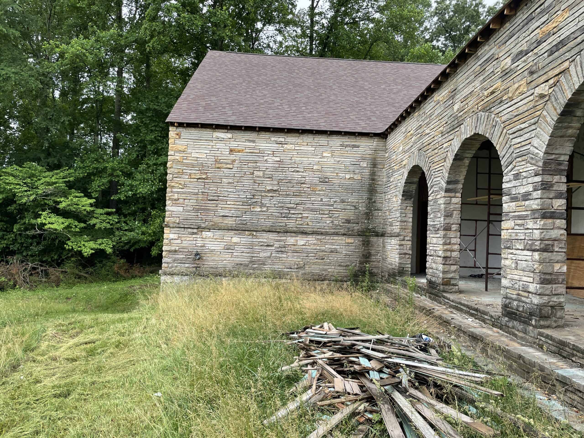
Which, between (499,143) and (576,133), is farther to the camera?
(499,143)

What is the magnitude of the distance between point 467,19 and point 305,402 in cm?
3182

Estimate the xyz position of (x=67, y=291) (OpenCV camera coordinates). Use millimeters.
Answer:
(-7820, 2540, 12531)

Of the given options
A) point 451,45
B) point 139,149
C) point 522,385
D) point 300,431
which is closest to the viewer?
point 300,431

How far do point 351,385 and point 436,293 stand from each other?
4.28m

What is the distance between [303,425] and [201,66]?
45.9ft

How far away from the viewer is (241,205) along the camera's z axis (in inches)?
433

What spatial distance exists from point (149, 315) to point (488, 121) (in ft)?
24.6

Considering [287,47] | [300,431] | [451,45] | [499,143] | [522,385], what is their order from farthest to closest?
[451,45]
[287,47]
[499,143]
[522,385]
[300,431]

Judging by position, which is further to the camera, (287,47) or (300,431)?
(287,47)

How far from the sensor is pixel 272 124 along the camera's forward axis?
1100cm

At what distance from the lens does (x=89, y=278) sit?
585 inches

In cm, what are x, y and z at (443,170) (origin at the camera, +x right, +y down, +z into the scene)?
(300, -95, 712)

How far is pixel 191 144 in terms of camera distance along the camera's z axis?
1098 cm

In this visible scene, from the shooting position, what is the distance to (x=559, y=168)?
14.3 ft

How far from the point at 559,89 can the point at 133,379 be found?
20.4 feet

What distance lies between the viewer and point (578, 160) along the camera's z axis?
8.00m

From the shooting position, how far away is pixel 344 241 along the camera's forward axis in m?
11.1

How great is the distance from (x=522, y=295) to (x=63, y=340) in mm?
7733

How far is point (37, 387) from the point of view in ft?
15.6

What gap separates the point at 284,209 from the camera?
36.2 feet

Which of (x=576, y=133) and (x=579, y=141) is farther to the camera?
(x=579, y=141)

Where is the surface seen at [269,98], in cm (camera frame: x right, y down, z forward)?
(-78, -420, 1254)
